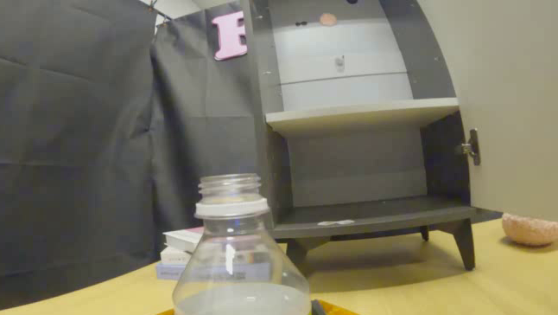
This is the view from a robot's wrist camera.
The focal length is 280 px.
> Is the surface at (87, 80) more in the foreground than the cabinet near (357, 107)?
Nope.
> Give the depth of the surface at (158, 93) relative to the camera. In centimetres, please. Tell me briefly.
The camera is separated from the surface at (158, 93) by 107.1 cm.
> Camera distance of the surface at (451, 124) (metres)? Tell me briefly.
Seen from the camera, the surface at (451, 124) lies at a depth of 0.477 m.
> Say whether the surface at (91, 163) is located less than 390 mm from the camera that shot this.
Nope.
